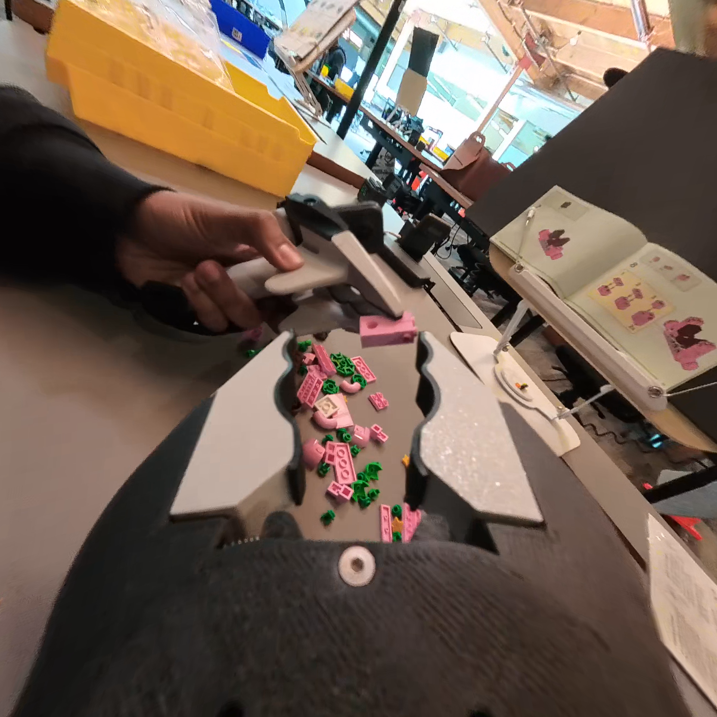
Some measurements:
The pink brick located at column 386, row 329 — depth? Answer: 15cm
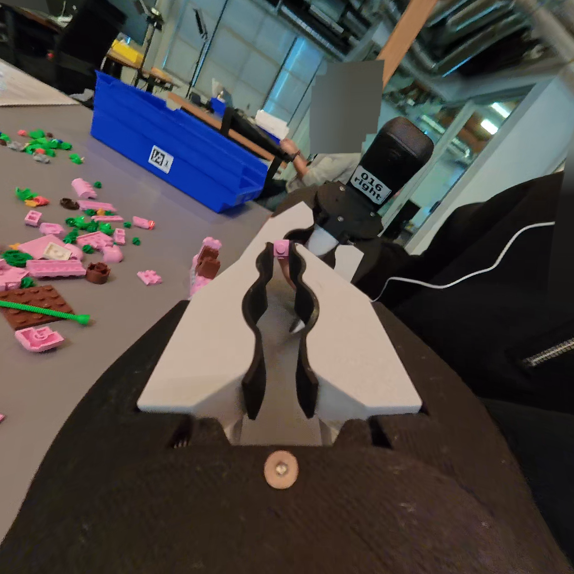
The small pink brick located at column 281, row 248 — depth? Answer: 14cm
